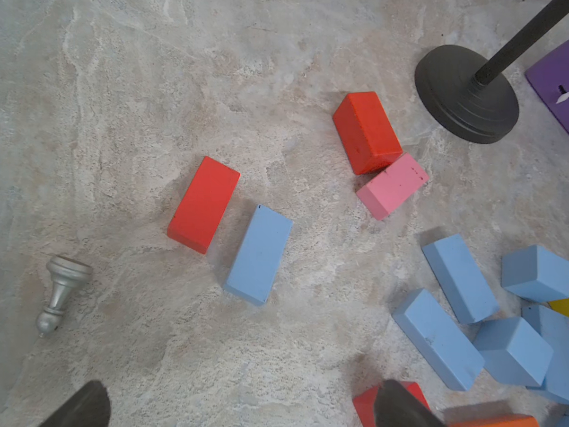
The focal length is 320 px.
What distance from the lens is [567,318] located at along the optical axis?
0.274m

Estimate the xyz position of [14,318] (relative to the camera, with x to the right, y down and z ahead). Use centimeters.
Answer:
(-15.1, 5.5, 16.0)

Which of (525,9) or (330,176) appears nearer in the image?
(330,176)

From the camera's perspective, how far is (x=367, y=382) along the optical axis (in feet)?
0.706

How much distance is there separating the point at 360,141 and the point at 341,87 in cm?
7.4

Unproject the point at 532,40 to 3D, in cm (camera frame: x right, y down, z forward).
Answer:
(20.6, -13.8, 29.7)

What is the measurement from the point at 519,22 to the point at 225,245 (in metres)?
0.485

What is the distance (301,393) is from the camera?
198mm

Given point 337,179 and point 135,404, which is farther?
point 337,179

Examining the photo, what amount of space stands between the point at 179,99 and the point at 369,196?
0.167m

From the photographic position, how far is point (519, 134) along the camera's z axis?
36.3 cm

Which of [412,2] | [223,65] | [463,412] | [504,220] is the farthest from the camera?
[412,2]

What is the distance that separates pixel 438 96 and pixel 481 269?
0.506ft

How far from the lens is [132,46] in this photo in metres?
0.249

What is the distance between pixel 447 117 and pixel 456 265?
14.3cm

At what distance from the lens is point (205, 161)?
0.712ft

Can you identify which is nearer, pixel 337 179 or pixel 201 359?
pixel 201 359

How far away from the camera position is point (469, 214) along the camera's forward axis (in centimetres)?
29.8

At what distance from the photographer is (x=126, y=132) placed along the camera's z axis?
0.221 m

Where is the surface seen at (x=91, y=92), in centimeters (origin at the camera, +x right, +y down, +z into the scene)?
(-14.7, -8.6, 22.3)

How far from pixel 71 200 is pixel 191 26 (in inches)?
7.17

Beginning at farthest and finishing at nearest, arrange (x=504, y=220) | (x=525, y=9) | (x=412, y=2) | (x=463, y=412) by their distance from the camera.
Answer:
(x=525, y=9) → (x=412, y=2) → (x=504, y=220) → (x=463, y=412)

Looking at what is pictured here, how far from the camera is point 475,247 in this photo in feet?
0.939
